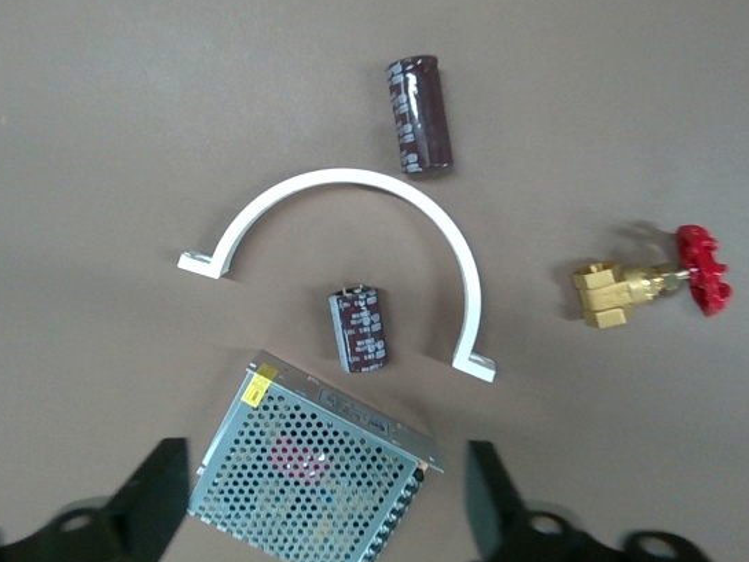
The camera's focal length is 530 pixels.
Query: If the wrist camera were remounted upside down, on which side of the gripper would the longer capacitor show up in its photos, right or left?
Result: left
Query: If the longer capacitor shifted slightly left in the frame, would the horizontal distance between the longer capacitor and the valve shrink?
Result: no
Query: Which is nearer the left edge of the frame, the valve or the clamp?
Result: the clamp
